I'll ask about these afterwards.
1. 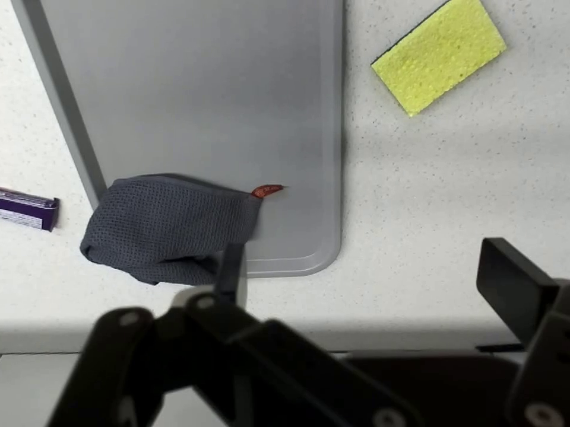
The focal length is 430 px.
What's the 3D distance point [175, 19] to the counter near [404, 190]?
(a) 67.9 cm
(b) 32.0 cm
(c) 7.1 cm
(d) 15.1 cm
(b) 32.0 cm
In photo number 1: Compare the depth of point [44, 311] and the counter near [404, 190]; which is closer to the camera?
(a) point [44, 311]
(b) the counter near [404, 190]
(b) the counter near [404, 190]
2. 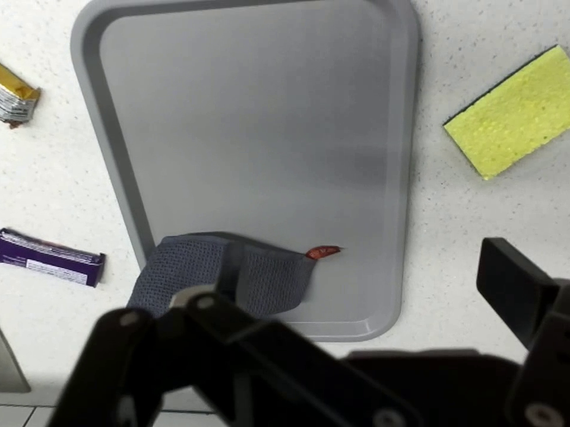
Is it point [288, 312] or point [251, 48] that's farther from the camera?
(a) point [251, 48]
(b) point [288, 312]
(b) point [288, 312]
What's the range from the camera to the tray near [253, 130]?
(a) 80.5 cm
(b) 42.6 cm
(b) 42.6 cm
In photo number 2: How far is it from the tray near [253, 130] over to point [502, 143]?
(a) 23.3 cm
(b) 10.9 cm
(a) 23.3 cm
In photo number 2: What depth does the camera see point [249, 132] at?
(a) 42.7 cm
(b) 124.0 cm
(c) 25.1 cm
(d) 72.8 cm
(a) 42.7 cm
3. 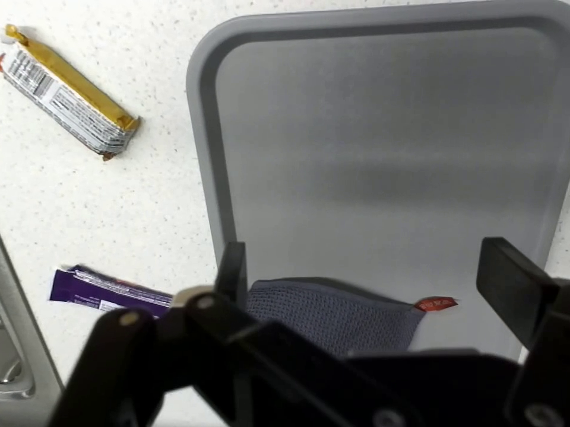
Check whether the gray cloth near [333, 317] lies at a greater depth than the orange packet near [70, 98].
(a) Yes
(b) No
(a) Yes
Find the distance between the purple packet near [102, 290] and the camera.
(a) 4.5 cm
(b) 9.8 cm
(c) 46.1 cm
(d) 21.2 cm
(c) 46.1 cm
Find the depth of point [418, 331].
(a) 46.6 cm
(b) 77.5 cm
(a) 46.6 cm
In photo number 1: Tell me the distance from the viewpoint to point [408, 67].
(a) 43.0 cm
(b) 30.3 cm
(a) 43.0 cm
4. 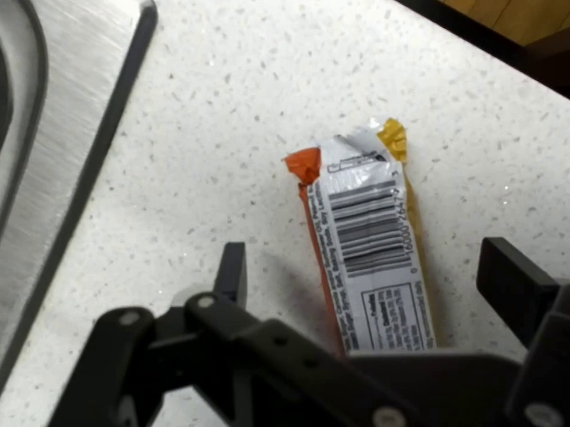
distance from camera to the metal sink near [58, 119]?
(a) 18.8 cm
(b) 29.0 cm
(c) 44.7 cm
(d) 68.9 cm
(a) 18.8 cm
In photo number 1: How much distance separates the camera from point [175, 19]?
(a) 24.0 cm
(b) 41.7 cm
(b) 41.7 cm
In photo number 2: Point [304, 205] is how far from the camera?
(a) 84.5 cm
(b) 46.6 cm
(b) 46.6 cm
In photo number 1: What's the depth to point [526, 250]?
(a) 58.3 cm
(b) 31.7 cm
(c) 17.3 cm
(a) 58.3 cm
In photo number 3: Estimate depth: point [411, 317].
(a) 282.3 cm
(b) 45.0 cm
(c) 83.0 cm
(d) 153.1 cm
(b) 45.0 cm
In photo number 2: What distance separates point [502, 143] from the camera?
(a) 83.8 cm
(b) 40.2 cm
(b) 40.2 cm
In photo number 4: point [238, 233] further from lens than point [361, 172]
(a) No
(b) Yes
(b) Yes
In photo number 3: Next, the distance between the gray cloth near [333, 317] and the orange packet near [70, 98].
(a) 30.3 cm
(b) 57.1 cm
(a) 30.3 cm
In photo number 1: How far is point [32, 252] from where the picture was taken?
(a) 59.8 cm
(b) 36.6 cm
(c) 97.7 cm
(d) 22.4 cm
(a) 59.8 cm
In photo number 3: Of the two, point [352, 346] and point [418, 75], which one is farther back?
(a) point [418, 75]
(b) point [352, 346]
(b) point [352, 346]
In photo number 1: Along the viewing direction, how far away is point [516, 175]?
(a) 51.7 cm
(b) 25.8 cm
(a) 51.7 cm
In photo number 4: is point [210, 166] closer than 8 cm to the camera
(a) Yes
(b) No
(b) No
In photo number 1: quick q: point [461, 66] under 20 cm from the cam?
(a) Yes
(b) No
(b) No
